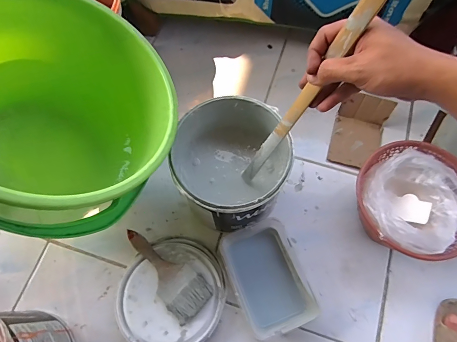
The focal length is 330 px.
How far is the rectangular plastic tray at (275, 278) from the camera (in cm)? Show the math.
Edge pixels: (244, 228), (289, 331)
Real size across the line of sight: about 19.1 cm
Size in the image = sqrt((289 - 244)^2 + (331 - 228)^2) = 112 px
Depth = focal length * real size / size in the image = 330 * 19.1 / 112 = 56.3 cm
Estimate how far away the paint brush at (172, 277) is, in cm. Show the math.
Edge pixels: (126, 229), (197, 313)
Real size across the line of sight: about 18.6 cm
Size in the image = sqrt((197 - 126)^2 + (313 - 229)^2) = 110 px
Depth = focal length * real size / size in the image = 330 * 18.6 / 110 = 55.8 cm
